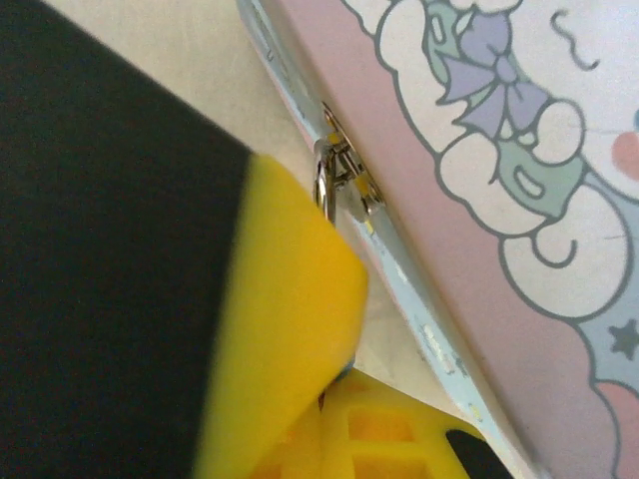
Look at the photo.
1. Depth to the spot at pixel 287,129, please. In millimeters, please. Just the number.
145
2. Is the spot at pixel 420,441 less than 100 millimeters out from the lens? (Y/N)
Y
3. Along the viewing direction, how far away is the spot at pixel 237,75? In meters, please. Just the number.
0.147
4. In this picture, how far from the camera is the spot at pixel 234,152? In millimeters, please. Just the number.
37
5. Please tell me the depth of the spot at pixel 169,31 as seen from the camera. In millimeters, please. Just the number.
149
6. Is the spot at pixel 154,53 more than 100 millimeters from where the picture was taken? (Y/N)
Y
